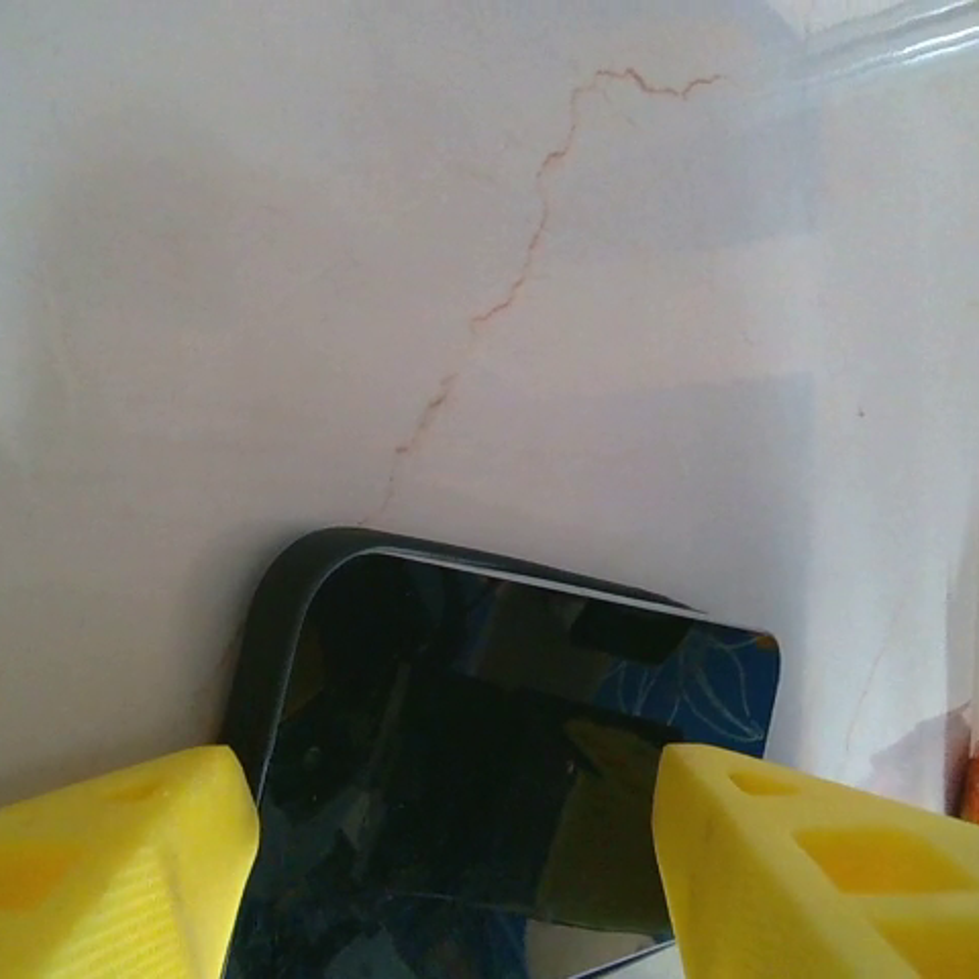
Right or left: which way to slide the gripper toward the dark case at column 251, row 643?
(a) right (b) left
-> b
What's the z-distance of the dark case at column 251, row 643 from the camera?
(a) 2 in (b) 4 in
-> b
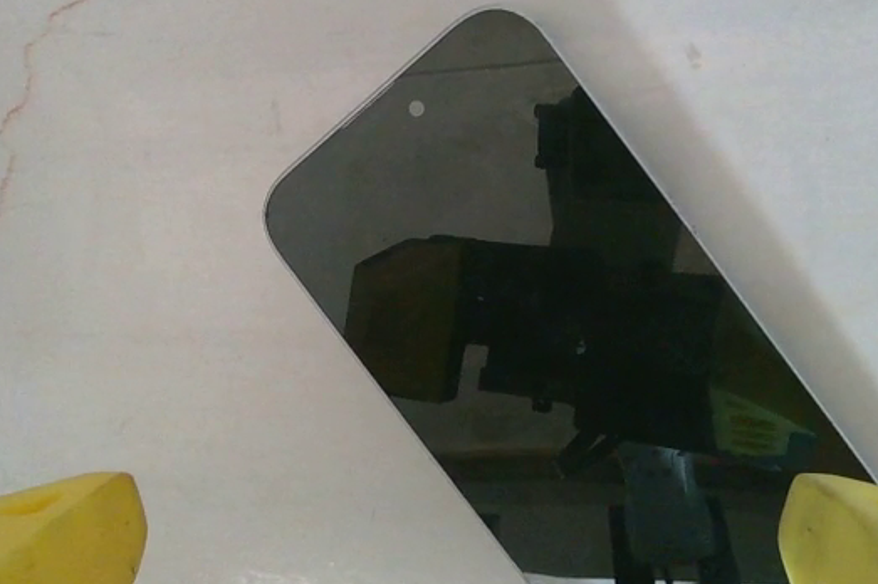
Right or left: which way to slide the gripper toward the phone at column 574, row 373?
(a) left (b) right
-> b
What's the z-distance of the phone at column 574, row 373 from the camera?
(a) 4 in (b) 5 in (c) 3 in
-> b
